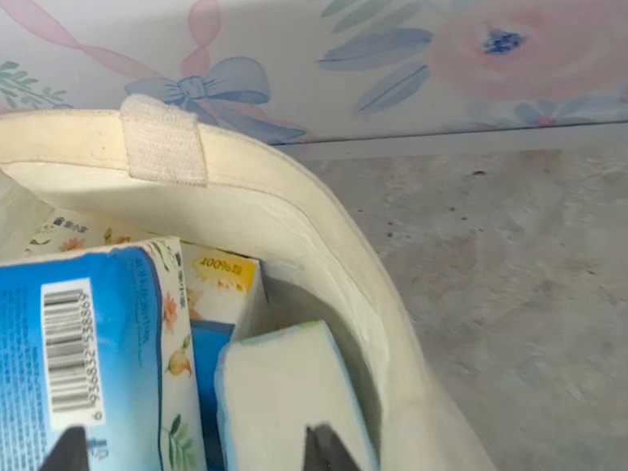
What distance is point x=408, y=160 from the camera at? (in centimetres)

50.2

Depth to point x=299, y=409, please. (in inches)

9.7

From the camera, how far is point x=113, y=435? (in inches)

9.3

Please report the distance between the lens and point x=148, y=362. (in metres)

0.243

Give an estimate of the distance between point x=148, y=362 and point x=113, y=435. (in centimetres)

3.1

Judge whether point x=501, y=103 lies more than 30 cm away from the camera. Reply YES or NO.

YES

